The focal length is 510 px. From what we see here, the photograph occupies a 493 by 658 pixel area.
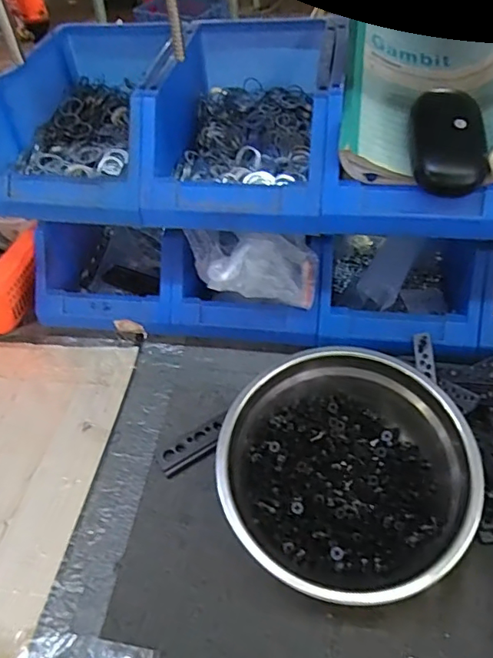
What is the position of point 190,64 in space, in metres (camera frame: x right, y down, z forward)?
(-0.055, -0.256, 0.494)

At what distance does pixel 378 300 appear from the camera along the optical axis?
1.702ft

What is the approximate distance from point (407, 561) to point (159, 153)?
38.0 cm

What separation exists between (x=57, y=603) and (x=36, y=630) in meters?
0.02

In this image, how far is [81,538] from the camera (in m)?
0.43

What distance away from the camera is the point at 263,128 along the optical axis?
51.9 cm

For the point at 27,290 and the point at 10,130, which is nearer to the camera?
the point at 10,130

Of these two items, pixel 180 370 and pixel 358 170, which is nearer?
pixel 358 170

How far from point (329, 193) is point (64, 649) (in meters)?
0.40

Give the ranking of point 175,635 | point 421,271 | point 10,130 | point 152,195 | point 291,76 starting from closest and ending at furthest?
point 175,635 < point 152,195 < point 10,130 < point 291,76 < point 421,271

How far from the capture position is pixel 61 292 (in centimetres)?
55.8

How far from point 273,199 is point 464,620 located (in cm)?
34.7

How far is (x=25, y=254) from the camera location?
0.55 meters

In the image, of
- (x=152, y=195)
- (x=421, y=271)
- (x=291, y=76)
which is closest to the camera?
(x=152, y=195)

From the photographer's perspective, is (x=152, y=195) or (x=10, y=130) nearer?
(x=152, y=195)

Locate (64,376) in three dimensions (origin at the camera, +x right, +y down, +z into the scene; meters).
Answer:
(-0.199, 0.052, 0.558)

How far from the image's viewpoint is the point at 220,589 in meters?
0.40

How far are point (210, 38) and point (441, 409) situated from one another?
440mm

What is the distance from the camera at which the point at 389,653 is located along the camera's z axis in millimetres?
358

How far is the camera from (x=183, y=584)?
15.76 inches

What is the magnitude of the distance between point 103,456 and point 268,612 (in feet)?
0.68

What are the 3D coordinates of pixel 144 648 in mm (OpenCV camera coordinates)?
(-74, 232, 370)

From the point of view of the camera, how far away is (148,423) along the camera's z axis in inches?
19.98
